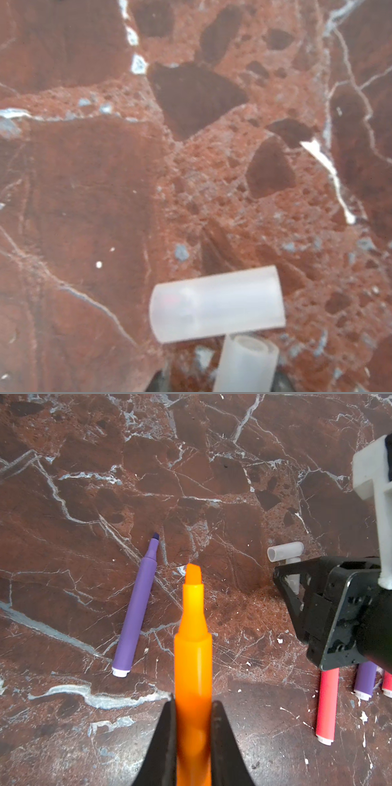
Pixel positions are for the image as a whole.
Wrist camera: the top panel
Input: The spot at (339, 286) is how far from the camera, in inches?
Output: 3.8in
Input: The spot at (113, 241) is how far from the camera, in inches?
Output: 4.3in
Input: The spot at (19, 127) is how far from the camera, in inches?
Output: 4.6in
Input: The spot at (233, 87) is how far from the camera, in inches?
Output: 4.2in
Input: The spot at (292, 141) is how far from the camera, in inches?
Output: 4.0in
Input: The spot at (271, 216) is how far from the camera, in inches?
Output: 4.0in
